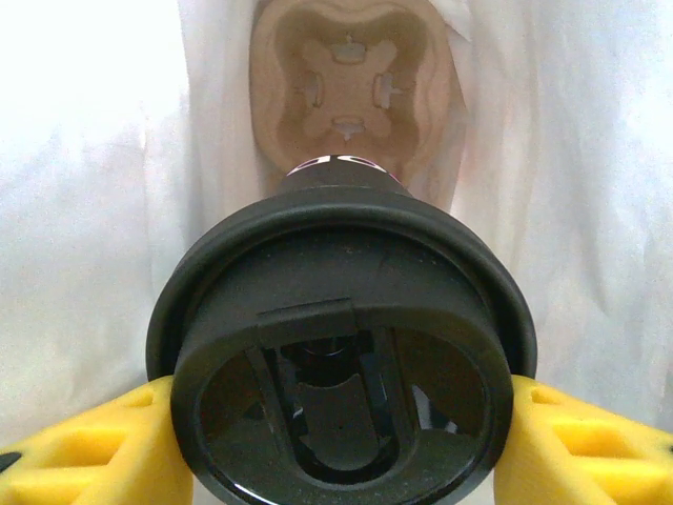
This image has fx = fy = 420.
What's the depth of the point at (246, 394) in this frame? 7.7 centimeters
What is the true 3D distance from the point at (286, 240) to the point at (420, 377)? 3.6 centimeters
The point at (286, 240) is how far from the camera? 8.0 centimeters
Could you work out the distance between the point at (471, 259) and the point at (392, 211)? 1.9 centimeters
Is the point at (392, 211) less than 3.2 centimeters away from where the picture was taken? No
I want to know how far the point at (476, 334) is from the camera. 7.1 centimeters
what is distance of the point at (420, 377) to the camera 7.7 centimeters
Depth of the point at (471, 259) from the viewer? 8.1 centimeters
